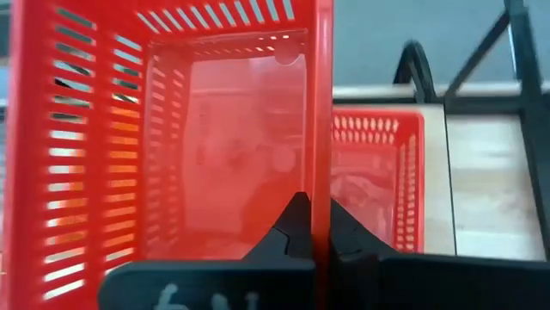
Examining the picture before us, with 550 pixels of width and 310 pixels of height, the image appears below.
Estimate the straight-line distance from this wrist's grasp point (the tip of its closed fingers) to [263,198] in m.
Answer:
0.06

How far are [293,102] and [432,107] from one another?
0.23m

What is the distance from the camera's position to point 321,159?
76 mm

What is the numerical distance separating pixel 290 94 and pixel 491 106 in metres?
0.29

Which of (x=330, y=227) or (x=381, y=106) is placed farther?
(x=381, y=106)

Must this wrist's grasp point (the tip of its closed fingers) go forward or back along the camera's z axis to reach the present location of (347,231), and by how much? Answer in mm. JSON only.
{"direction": "back", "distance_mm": 38}

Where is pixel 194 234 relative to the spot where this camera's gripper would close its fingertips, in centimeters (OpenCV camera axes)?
(-6.0, 3.0, 6.3)

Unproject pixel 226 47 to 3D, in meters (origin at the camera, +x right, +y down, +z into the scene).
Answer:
(-0.031, -0.071, 0.181)

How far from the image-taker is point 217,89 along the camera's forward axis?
0.589ft

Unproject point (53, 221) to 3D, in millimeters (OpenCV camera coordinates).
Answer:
(-110, 33, 138)

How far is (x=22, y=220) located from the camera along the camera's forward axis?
0.406ft

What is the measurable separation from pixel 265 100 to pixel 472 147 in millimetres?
294

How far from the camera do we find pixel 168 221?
0.579ft

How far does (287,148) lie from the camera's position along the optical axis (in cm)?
16.4

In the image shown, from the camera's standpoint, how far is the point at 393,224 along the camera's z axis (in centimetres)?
29.6

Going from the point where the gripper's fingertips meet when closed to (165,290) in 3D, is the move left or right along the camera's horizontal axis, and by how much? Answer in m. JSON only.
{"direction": "left", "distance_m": 0.024}

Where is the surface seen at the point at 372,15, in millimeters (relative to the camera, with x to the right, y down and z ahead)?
(420, -601, 1182)

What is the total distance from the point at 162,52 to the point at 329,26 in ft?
0.48

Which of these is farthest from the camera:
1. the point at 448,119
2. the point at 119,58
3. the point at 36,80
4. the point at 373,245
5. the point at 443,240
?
the point at 448,119

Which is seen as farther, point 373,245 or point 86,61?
point 86,61

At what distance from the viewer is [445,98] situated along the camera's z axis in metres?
0.33

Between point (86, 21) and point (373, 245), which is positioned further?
point (86, 21)

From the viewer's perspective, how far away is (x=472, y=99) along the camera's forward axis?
1.090 ft

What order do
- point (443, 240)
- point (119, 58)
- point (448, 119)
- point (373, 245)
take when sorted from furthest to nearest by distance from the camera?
1. point (448, 119)
2. point (443, 240)
3. point (119, 58)
4. point (373, 245)

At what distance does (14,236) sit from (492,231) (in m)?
0.40

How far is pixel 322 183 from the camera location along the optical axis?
74 millimetres

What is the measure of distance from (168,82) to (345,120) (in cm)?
19.3
